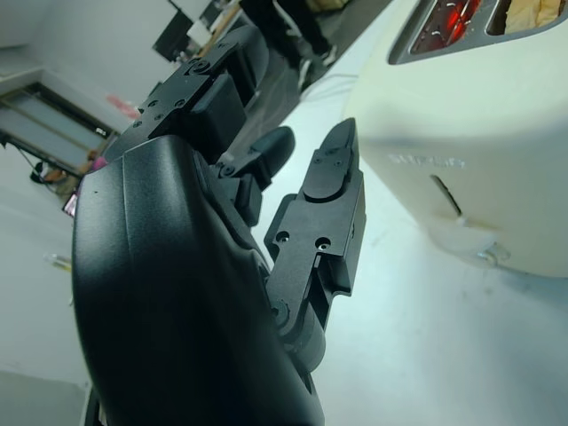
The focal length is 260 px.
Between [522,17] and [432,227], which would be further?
[432,227]

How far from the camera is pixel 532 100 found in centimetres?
8.4

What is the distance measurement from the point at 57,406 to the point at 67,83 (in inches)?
121.96

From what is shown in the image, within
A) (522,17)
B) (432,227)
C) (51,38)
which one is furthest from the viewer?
(51,38)

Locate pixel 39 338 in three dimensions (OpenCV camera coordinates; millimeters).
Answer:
(-1276, 711, 1384)

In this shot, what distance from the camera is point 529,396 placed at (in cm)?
14.3

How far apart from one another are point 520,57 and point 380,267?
0.186 meters

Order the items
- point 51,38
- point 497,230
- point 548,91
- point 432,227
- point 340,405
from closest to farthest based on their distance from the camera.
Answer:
point 548,91 → point 497,230 → point 432,227 → point 340,405 → point 51,38

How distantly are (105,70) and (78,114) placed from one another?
0.618 m

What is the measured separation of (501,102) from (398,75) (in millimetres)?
54

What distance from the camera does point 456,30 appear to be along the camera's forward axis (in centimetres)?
15.0

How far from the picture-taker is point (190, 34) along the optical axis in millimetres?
2138

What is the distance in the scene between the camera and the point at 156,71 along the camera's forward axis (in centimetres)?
285.5

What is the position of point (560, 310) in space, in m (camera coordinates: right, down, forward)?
(0.169, 0.062, 0.151)

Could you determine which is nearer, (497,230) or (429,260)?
(497,230)

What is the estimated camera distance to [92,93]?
2975 millimetres

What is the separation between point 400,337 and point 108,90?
12.061ft

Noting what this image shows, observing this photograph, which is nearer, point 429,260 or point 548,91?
point 548,91

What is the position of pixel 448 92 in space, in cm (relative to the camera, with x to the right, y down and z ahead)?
(7.1, -4.7, 10.9)

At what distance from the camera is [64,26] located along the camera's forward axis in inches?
102.09

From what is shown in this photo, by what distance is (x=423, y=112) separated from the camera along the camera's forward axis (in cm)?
11.3

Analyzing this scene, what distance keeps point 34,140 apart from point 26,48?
3.793ft

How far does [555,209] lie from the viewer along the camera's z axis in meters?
0.102
